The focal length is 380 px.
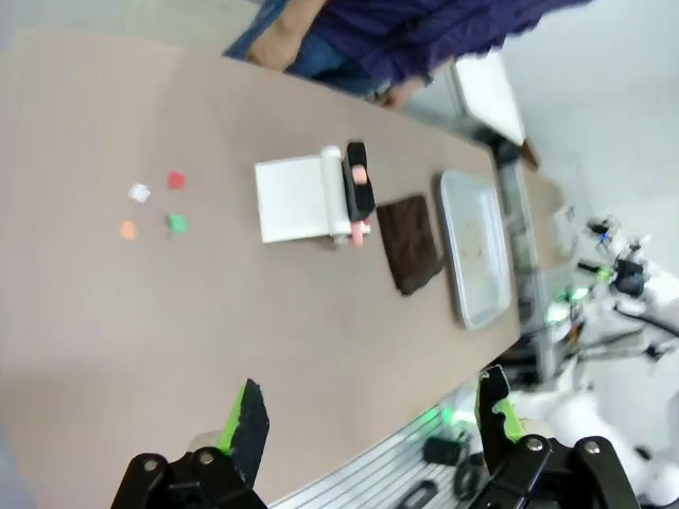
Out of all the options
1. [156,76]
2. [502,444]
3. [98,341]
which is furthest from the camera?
[156,76]

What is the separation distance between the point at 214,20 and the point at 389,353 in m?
1.36

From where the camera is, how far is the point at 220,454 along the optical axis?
9.1 cm

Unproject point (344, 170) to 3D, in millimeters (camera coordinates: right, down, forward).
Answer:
(6, -112, 470)

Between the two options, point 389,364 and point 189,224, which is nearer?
point 189,224

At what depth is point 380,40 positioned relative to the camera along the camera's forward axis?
653mm

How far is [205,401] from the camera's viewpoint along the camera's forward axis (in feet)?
1.28

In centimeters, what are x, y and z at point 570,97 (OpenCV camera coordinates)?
(227.9, -161.1, 308.3)

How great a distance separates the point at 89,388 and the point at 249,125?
377mm

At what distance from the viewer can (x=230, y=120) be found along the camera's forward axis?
1.528 feet

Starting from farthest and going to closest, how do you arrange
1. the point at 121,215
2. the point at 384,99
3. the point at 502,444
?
the point at 384,99
the point at 121,215
the point at 502,444

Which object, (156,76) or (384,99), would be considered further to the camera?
(384,99)

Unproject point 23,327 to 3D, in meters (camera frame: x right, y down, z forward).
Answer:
(-0.291, 0.062, 0.266)

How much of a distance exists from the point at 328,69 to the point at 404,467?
3.030 feet

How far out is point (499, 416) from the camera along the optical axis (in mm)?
100

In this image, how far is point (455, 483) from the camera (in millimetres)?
1000

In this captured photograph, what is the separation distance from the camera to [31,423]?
252mm

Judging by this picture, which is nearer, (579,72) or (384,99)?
(384,99)

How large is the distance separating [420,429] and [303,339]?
58.1 cm

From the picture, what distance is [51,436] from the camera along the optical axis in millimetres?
264

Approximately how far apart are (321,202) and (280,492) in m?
0.38

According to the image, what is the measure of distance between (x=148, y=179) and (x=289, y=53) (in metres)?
0.41

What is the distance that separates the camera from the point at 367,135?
2.214 feet
